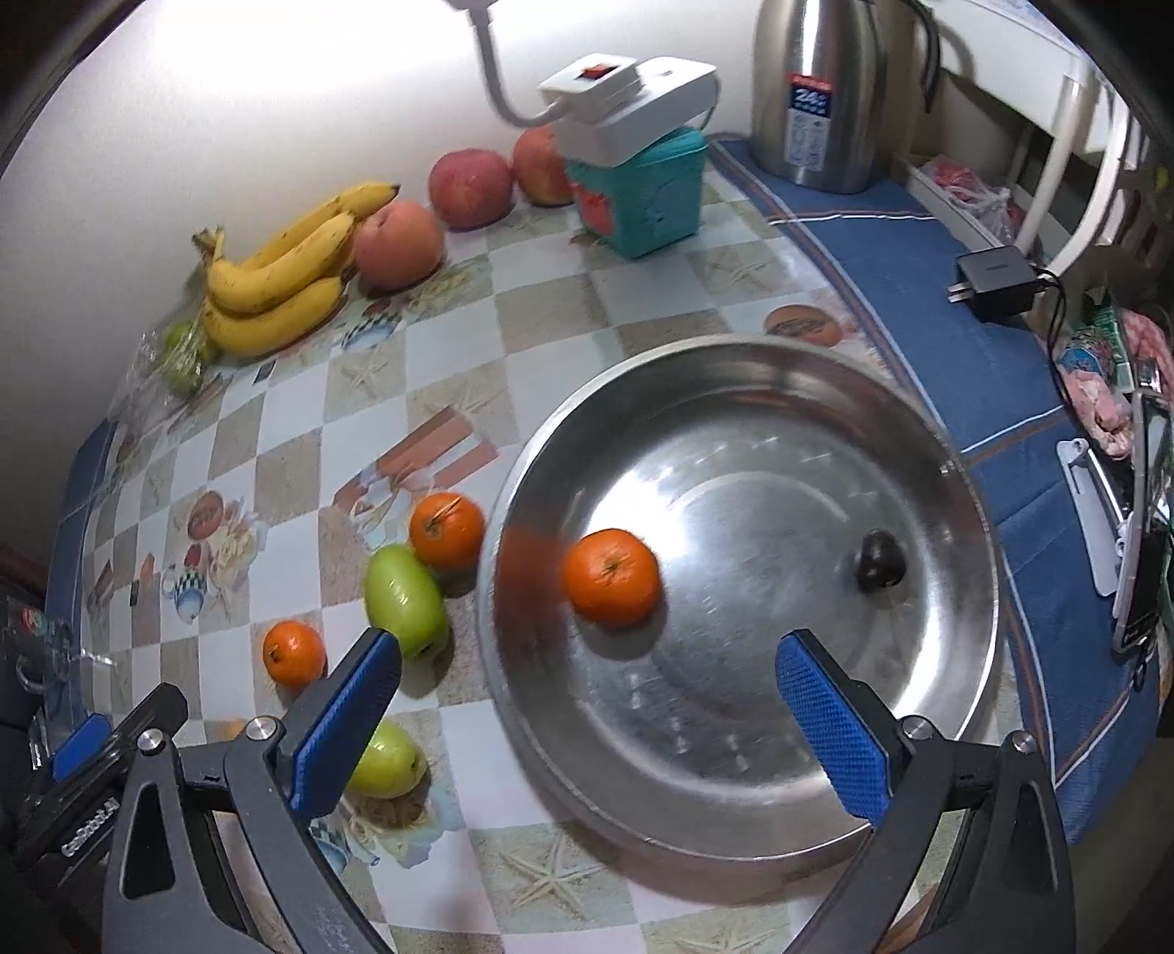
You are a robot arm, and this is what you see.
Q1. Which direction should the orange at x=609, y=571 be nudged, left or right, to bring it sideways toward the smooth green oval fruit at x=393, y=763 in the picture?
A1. left

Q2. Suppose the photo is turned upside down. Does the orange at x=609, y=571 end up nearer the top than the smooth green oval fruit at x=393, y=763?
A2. no

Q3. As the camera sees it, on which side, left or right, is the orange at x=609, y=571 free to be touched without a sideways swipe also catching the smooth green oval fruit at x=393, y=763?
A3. right

